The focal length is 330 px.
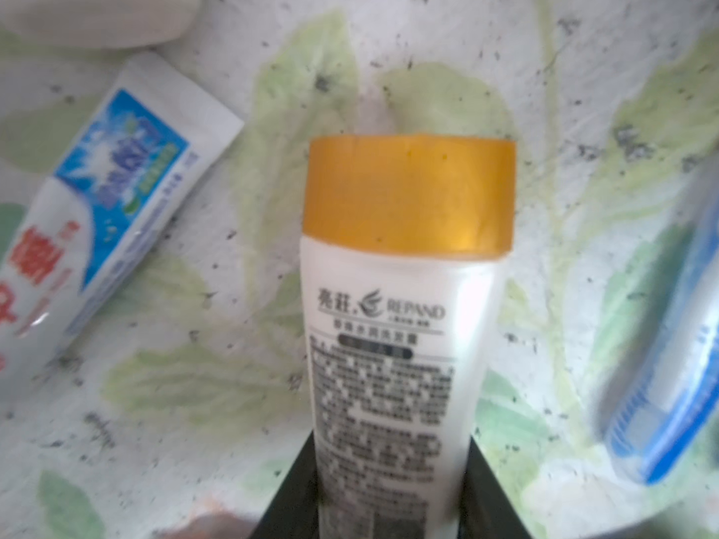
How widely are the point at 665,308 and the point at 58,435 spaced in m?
0.190

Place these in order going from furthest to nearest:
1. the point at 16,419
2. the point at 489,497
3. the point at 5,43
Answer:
the point at 16,419
the point at 5,43
the point at 489,497

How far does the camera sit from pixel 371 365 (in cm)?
6.6

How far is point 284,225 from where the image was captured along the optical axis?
95 mm

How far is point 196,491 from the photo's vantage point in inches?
4.65

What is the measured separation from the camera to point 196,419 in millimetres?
111

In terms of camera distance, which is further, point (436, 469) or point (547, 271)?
point (547, 271)

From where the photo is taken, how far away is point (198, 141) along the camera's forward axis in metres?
0.085

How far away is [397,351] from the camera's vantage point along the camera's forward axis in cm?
6.4

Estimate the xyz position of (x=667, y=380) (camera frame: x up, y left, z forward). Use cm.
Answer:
(-3.0, -8.8, 8.8)

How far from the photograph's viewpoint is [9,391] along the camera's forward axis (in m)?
0.097

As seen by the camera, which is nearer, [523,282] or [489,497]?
[489,497]

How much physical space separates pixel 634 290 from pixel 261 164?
4.43 inches

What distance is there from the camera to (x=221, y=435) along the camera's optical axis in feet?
0.369

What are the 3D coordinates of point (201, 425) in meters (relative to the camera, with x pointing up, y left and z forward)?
(-0.045, 0.048, 0.112)

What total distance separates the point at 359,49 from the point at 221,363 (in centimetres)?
9.1

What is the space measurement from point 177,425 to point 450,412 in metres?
0.090
